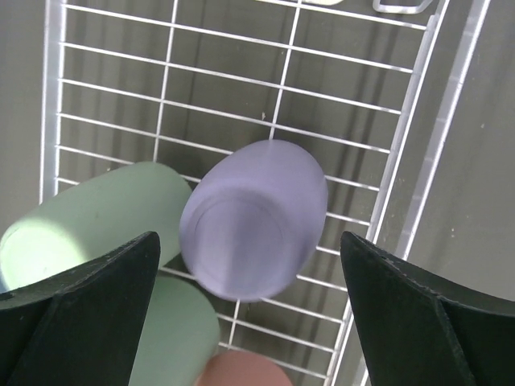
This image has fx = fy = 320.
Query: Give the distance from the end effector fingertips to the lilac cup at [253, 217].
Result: 29mm
